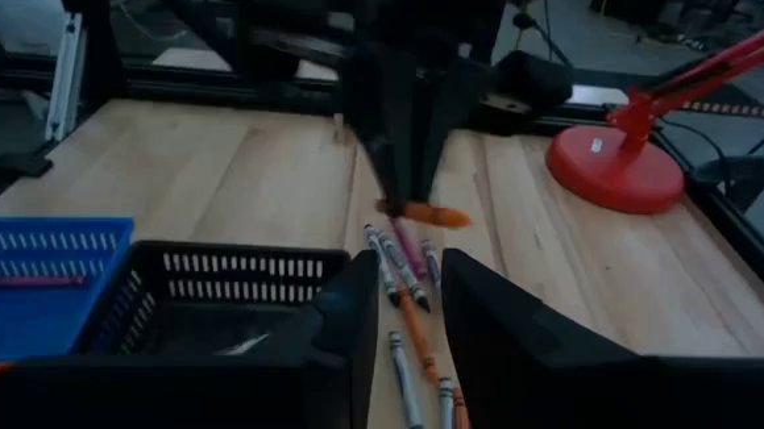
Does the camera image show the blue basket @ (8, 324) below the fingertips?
Yes.
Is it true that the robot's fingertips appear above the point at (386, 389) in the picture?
Yes.
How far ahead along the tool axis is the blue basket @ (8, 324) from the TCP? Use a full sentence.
The blue basket @ (8, 324) lies ahead of the gripper tips, along the gripper axis, by 6.0 inches.
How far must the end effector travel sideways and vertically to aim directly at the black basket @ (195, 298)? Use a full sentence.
To aim the arm at the black basket @ (195, 298), jog it 5.6 inches to the left and 5.2 inches down.
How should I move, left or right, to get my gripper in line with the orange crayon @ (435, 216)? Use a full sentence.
Relative to my fingers, the orange crayon @ (435, 216) is on my right.
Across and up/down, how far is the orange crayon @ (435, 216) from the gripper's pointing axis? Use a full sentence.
To center the orange crayon @ (435, 216) on the tool axis, the gripper moves 0.8 inches to the right and 0.9 inches down.
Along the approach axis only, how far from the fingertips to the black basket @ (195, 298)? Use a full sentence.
The axial distance from the jaws to the black basket @ (195, 298) is 7.0 inches.
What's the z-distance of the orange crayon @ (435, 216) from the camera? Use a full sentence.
Seen from the camera, the orange crayon @ (435, 216) lies at a depth of 7.7 inches.
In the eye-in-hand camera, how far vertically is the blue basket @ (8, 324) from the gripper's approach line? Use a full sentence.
For the arm to point straight at the blue basket @ (8, 324), its up/down shift in the gripper's own frame is 5.4 inches down.
